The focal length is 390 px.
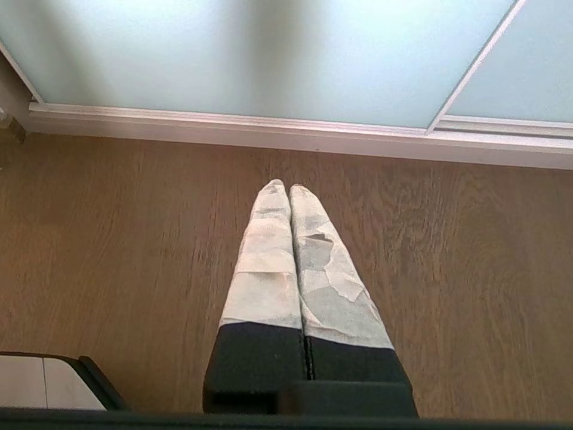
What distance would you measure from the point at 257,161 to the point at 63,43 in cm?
42.5

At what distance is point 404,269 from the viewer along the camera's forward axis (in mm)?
788

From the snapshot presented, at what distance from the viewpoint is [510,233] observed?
84.8cm

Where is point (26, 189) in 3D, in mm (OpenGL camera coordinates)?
(-547, 54, -752)

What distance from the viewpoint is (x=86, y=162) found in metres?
0.794

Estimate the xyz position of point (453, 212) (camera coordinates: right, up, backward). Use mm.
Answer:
(352, 6, -849)

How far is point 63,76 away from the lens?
680 mm

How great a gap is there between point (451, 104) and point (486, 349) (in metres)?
0.465

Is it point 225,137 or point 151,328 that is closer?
point 151,328

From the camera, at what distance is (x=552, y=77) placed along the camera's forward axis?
68.2cm

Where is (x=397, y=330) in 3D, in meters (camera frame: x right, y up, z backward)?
(0.206, -0.217, -0.740)

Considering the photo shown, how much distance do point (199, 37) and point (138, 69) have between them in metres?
0.145

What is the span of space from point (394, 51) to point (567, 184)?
0.566 meters

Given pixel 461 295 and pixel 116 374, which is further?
pixel 461 295

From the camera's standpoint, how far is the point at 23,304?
0.665 m

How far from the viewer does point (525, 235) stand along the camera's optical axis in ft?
2.795

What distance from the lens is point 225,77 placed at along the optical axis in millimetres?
688

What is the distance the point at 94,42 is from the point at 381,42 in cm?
47.0

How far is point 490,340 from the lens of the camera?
0.759 m

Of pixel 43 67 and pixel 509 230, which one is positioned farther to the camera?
pixel 509 230

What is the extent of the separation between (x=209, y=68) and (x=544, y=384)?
0.838 metres
